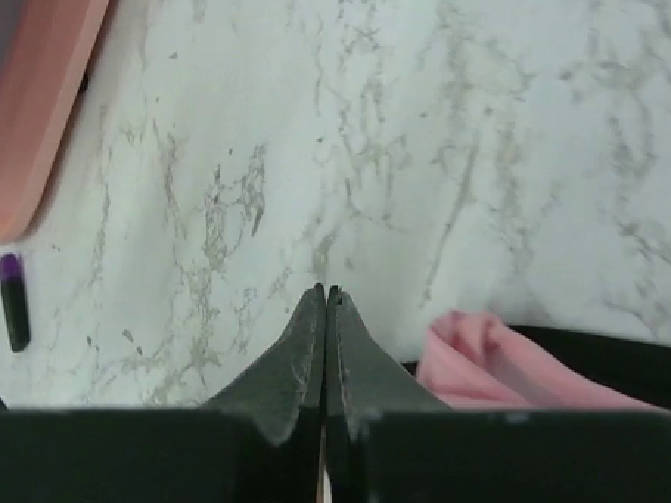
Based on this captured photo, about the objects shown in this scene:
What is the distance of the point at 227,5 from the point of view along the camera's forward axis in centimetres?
42.4

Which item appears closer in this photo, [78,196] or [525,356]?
[525,356]

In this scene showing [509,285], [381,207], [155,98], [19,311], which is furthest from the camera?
[19,311]

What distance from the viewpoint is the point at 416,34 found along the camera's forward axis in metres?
0.308

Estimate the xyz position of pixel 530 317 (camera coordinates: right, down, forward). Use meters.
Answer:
(0.084, 0.028, 0.251)

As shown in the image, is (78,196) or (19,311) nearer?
(78,196)

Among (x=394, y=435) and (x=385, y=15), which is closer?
(x=394, y=435)

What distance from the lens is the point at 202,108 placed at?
1.405ft

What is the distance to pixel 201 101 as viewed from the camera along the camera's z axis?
0.431 m

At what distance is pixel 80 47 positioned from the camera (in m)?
0.529

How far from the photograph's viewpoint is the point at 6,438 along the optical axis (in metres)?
0.034

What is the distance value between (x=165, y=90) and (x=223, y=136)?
9.5 centimetres

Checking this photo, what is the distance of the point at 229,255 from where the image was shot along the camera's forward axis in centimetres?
38.7

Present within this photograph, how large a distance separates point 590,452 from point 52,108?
600 mm

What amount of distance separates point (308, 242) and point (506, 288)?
0.125 m

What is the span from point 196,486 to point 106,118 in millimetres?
549

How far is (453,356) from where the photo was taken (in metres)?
0.237

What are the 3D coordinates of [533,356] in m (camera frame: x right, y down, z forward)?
(0.077, 0.041, 0.227)

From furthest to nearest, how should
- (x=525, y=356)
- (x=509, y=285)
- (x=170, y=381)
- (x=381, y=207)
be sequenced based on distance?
(x=170, y=381)
(x=381, y=207)
(x=509, y=285)
(x=525, y=356)

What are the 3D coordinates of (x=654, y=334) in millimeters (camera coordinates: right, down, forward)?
(121, 31, 220)

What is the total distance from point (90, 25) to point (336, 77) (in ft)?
1.028

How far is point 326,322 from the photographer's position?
120mm

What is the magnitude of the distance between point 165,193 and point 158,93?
92 millimetres
